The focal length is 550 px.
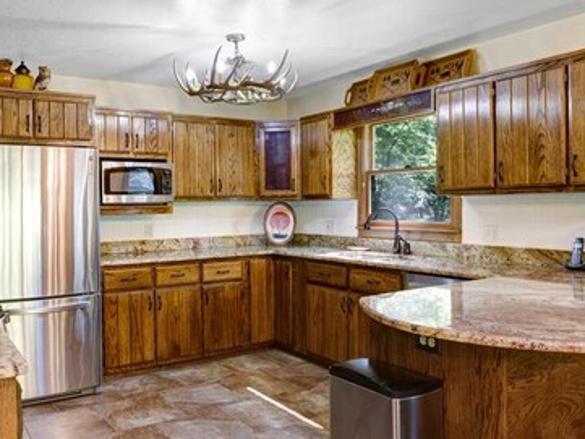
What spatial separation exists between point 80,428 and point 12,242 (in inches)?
51.5

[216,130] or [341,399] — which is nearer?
[341,399]

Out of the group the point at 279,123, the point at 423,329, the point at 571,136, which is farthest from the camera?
the point at 279,123

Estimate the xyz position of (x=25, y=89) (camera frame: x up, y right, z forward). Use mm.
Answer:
(930, -1920, 3789)

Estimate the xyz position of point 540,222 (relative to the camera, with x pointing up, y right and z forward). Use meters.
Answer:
(-0.02, 1.57, 3.64)

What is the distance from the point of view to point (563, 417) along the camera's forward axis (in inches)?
82.9

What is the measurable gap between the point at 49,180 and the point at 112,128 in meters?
1.03

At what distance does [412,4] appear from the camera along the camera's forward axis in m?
3.24

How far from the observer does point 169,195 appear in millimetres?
4714

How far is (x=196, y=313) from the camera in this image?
458 centimetres

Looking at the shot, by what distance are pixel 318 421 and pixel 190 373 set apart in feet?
4.47

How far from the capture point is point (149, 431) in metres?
3.17

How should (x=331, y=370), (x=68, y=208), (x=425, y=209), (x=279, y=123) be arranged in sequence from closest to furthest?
1. (x=331, y=370)
2. (x=68, y=208)
3. (x=425, y=209)
4. (x=279, y=123)

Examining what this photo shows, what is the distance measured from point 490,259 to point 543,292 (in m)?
1.29

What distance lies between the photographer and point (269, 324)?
5.03 metres

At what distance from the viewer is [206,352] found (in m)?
4.63

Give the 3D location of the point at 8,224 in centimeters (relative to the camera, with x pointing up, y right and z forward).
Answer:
(-3, -190, 351)

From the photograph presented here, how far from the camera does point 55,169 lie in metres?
3.70

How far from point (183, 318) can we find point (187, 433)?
56.6 inches

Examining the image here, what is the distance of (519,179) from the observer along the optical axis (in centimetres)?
336

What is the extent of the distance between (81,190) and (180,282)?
1.16 meters

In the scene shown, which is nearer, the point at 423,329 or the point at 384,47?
the point at 423,329

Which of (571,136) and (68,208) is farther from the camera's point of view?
(68,208)
